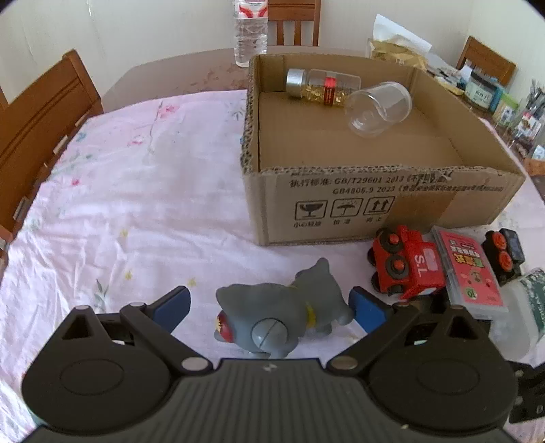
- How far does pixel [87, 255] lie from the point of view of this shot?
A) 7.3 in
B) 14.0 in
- A
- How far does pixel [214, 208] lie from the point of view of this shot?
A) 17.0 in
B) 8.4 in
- B
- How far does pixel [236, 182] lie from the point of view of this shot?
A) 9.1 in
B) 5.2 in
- A
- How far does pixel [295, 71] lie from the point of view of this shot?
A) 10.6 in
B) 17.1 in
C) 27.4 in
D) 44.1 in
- A
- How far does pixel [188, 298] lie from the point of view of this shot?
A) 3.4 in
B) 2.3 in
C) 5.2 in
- C
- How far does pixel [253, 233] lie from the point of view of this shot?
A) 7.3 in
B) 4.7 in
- A
